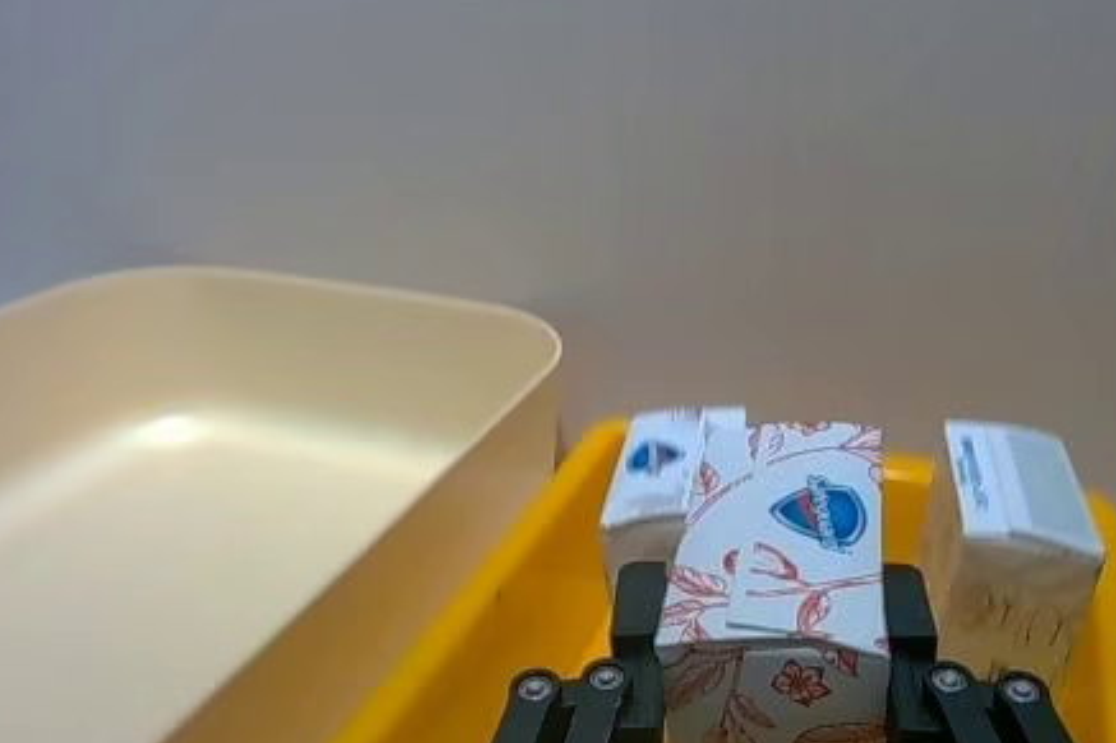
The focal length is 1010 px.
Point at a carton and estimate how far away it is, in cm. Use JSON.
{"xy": [769, 644], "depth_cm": 14.9}
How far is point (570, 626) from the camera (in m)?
0.334
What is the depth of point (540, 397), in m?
0.380
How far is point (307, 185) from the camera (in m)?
0.447
